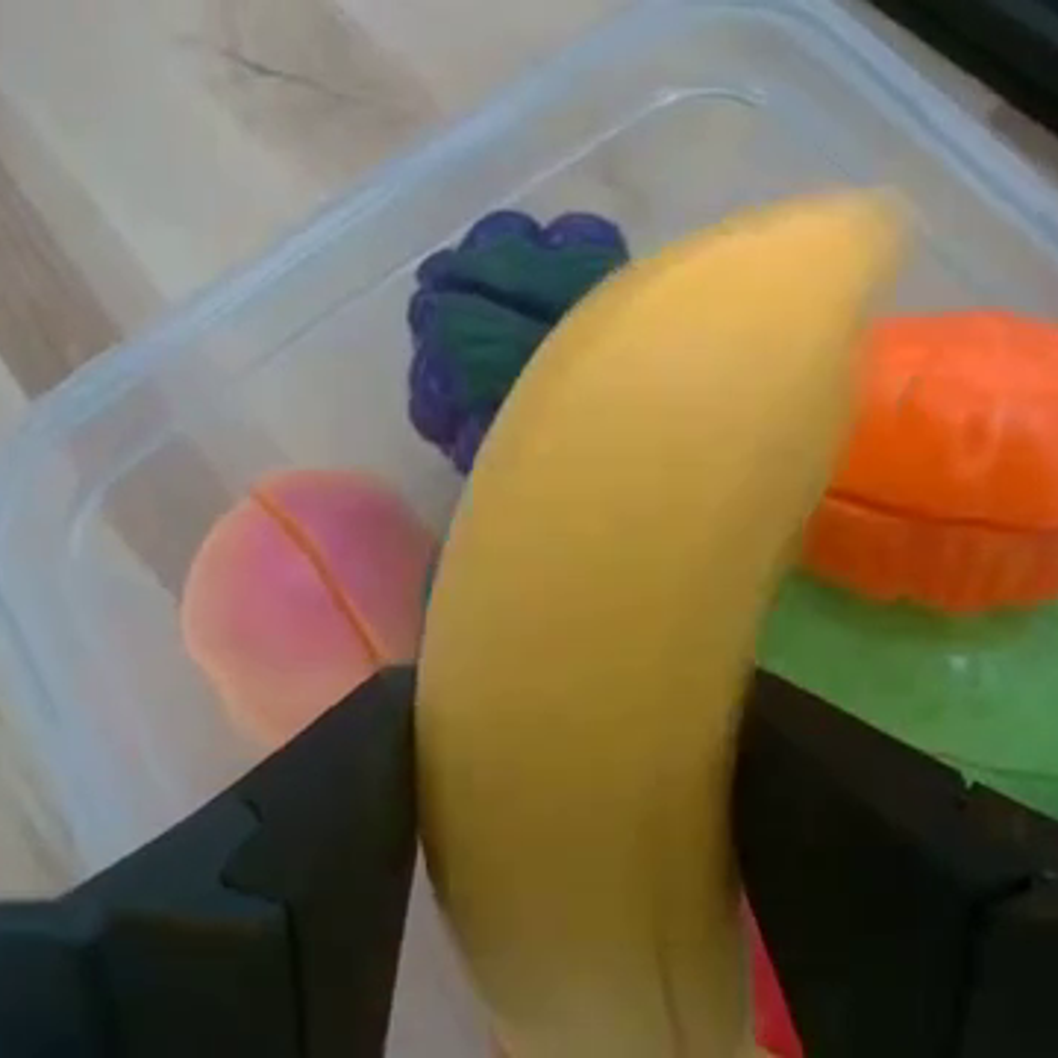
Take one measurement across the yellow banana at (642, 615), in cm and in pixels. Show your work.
True span ≈ 2.9 cm
Edge pixels: (436, 578), (754, 636)
Span in pixels = √((754 − 436)² + (636 − 578)²) = 323 px
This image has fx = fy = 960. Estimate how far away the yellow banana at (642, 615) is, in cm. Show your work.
Distance from the camera = focal length × true span / span in pixels = 960 × 2.9 / 323 = 8.6 cm
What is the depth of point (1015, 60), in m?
0.215
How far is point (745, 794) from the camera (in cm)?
9.5
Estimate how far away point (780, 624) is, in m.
0.147
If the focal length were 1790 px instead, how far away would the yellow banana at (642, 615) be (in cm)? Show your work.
Distance from the camera = focal length × true span / span in pixels = 1790 × 2.9 / 323 = 16.1 cm
